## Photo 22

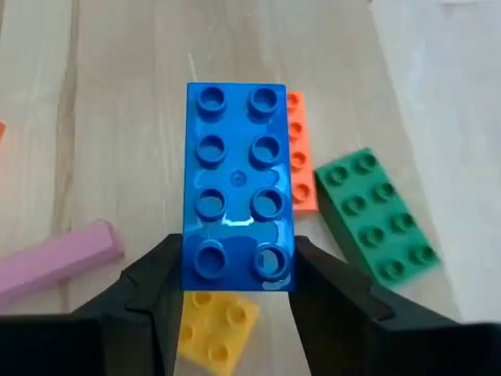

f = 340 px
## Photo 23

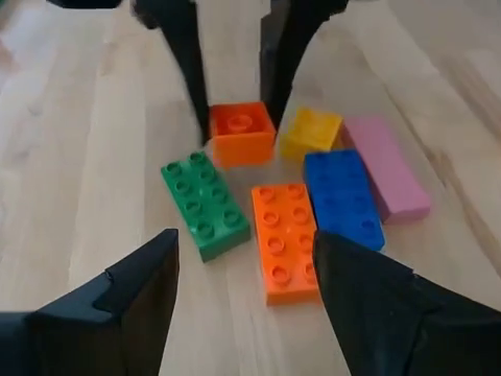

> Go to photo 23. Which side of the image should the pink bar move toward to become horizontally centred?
left
